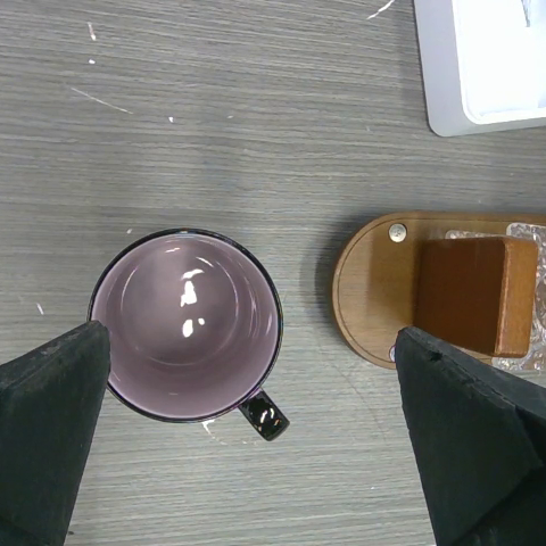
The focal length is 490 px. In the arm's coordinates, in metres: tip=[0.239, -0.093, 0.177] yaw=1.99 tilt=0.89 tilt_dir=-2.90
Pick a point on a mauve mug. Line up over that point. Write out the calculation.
Mauve mug: pixel (187, 309)
Spot straight below the gripper: (200, 306)
Offset right in the image ≈ -0.008 m
Offset up in the image ≈ -0.002 m
Image right, in the arm's axes = (cos(yaw), sin(yaw)) = (cos(1.99), sin(1.99)) = (-0.407, 0.913)
Image up, in the arm's axes = (-sin(yaw), cos(yaw)) = (-0.913, -0.407)
Move = offset right · image right + offset up · image up = -0.008 · (-0.407, 0.913) + (-0.002) · (-0.913, -0.407) = (0.005, -0.006) m
New position = tip + move = (0.239, -0.093) + (0.005, -0.006) = (0.244, -0.099) m
Length of the move = √(0.005² + (-0.006)²) = 0.008 m
Lined up already (within 0.02 m)? 0.008 < 0.02, so yes
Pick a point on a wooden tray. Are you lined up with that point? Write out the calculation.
Wooden tray: pixel (374, 273)
Spot straight below the gripper: (200, 306)
Offset right in the image ≈ 0.106 m
Offset up in the image ≈ 0.019 m
Image right, in the arm's axes = (cos(yaw), sin(yaw)) = (cos(1.99), sin(1.99)) = (-0.407, 0.913)
Image up, in the arm's axes = (-sin(yaw), cos(yaw)) = (-0.913, -0.407)
Move = offset right · image right + offset up · image up = 0.106 · (-0.407, 0.913) + 0.019 · (-0.913, -0.407) = (-0.060, 0.089) m
New position = tip + move = (0.239, -0.093) + (-0.060, 0.089) = (0.179, -0.004) m
Length of the move = √((-0.060)² + 0.089²) = 0.107 m
Lined up (within 0.02 m)? 0.107 ≥ 0.02, so no
